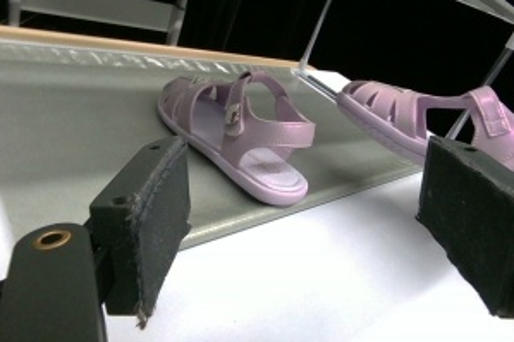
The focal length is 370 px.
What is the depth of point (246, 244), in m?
0.240
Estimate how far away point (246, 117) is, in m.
0.263
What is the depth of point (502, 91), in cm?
121.0
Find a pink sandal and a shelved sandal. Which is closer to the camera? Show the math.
Pink sandal: pixel (385, 109), depth ≈ 29.2 cm
Shelved sandal: pixel (246, 141), depth ≈ 26.3 cm
Compare the depths: 26.3 < 29.2
Answer: shelved sandal
